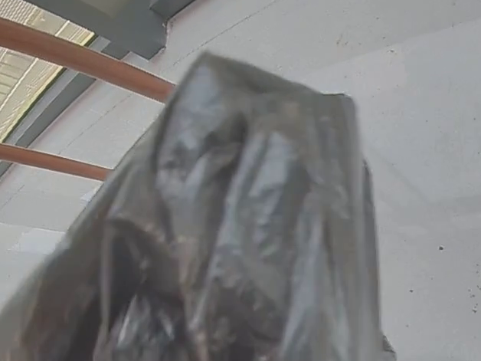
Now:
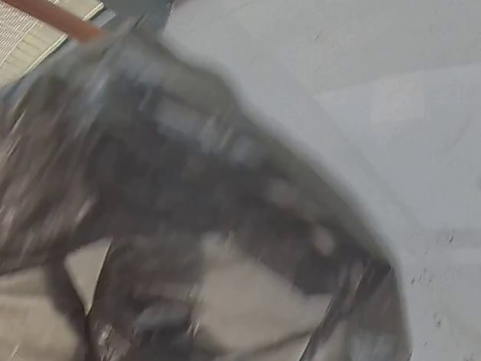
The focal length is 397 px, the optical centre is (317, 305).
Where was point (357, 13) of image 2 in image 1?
[373, 16]
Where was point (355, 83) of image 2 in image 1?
[388, 88]
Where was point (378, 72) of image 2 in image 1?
[410, 75]
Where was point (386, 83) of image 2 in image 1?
[420, 85]
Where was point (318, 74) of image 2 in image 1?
[347, 82]
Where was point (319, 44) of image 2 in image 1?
[340, 51]
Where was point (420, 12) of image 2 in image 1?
[439, 11]
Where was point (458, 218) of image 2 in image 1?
out of view
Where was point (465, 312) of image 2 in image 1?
out of view
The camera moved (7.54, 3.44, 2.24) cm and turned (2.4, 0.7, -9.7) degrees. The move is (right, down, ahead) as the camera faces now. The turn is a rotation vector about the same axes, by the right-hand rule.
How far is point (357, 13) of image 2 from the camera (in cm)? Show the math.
Same point in image 1: (373, 16)
Lens distortion: too large to triangulate
Estimated depth ~ 42.7 cm
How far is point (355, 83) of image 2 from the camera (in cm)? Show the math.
Same point in image 1: (388, 88)
Lens distortion: too large to triangulate
Estimated depth ~ 41.6 cm
